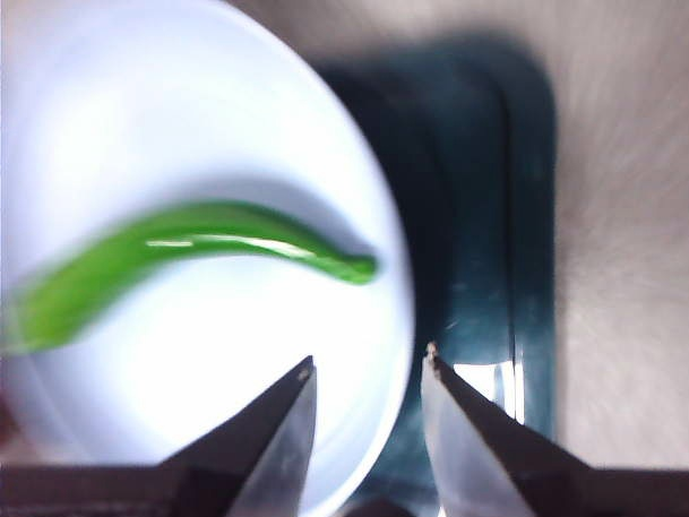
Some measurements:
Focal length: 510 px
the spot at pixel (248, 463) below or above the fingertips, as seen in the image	below
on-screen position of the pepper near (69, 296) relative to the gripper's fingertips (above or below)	above
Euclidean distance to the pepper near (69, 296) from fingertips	5.7in
